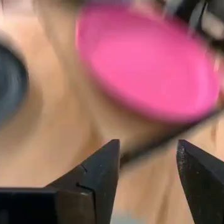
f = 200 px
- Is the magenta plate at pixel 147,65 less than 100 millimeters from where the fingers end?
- No.
